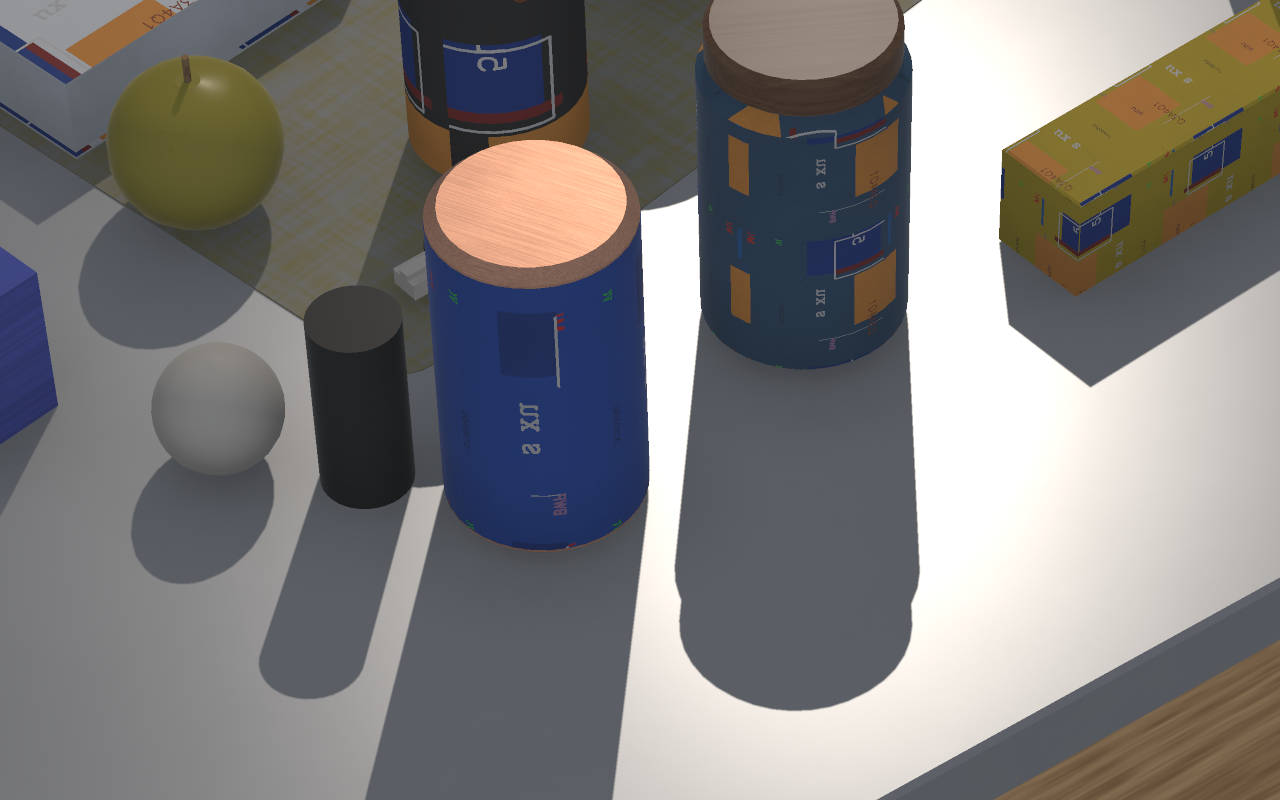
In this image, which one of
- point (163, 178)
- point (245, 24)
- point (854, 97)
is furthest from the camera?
point (245, 24)

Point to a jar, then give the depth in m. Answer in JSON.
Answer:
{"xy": [804, 177], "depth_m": 1.448}

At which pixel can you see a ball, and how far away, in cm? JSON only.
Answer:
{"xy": [218, 408], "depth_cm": 145.6}

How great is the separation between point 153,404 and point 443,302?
0.124m

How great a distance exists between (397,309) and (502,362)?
0.057 m

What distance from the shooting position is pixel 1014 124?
1.600 meters

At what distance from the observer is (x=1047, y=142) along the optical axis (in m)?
1.530

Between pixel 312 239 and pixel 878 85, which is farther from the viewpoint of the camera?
pixel 312 239

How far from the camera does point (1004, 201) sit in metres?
1.543

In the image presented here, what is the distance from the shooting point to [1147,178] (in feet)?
5.000

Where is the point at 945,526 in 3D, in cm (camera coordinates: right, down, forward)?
(9.7, 4.0, 146.1)

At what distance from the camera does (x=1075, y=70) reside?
1.620 metres

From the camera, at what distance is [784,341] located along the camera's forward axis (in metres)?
1.498

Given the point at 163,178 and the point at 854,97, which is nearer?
the point at 854,97

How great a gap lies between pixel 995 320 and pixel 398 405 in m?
0.211

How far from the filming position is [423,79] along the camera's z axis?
155.5 centimetres

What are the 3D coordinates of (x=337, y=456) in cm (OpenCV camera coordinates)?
(-9.6, 1.8, 146.0)

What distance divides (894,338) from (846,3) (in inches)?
5.05

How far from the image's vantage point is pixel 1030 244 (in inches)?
60.72
